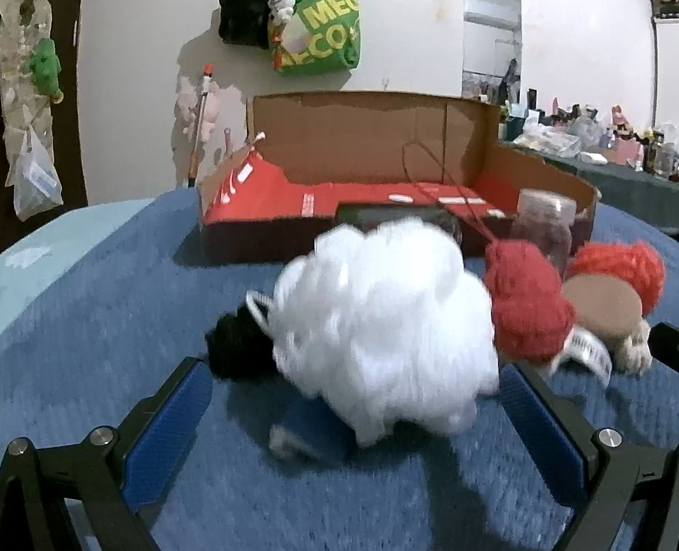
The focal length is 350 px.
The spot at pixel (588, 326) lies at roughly 0.145m from the camera.
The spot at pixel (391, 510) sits 0.098m from the camera.
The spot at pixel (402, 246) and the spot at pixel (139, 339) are 0.160m apart.
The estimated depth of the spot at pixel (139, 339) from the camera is 0.178m.
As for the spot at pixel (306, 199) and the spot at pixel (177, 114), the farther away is the spot at pixel (177, 114).
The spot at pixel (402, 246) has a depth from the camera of 0.112m.
